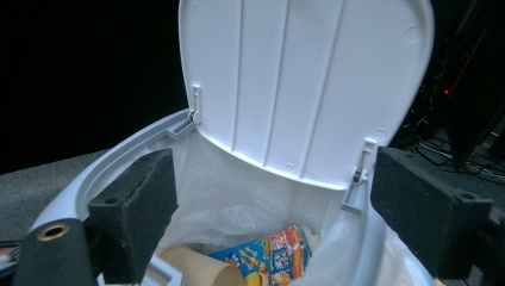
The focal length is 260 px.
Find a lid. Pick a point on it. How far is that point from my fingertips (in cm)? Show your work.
Where the fingertips would meet: pixel (272, 157), depth ~ 11.2 cm
Lid: pixel (304, 68), depth ~ 17.2 cm
Forward = object depth - fingertip depth = 17.2 - 11.2 = 6.0 cm
Right of the fingertips ~ 2.6 cm
Down from the fingertips ~ -5.6 cm
Distance = sqrt(forward**2 + right**2 + down**2) = sqrt(6.0**2 + 2.6**2 + (-5.6)**2) = 8.6 cm
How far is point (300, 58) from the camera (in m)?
0.170
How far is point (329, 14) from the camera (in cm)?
14.8
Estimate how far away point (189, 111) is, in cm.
23.4
